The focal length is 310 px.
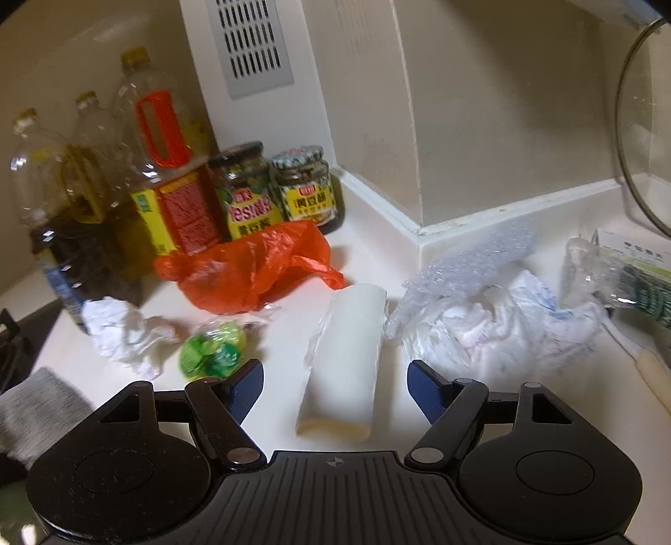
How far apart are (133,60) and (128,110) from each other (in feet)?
0.222

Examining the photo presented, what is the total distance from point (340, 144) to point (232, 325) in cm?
25.0

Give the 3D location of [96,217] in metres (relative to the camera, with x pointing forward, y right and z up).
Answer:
(0.270, -0.262, 0.080)

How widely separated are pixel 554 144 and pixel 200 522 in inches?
12.87

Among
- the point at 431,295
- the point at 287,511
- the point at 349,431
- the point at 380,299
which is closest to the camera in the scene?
the point at 287,511

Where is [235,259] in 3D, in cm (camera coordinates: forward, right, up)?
(25.8, -8.1, 2.5)

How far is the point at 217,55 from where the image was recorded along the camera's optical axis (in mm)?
281

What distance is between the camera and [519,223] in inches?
8.89

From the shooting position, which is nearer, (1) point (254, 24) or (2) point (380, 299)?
(2) point (380, 299)

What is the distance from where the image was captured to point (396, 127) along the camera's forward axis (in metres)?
0.200

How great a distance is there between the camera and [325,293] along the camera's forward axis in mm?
278

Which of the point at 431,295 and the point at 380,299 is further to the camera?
the point at 380,299

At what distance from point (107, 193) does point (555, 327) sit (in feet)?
1.479

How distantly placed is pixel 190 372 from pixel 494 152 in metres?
0.275

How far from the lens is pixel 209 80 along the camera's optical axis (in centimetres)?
29.6

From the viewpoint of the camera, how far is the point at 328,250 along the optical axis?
0.284 meters

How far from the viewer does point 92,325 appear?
23.3 cm

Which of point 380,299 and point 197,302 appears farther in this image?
point 197,302

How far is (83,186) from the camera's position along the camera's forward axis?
9.78 inches

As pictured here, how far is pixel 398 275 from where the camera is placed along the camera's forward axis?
26.6 cm

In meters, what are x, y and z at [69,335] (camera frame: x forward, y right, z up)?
(0.320, -0.364, -0.064)

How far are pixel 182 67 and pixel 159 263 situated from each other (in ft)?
0.842

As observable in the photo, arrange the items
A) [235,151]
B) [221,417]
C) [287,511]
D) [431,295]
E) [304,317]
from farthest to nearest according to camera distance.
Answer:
[235,151]
[304,317]
[431,295]
[221,417]
[287,511]
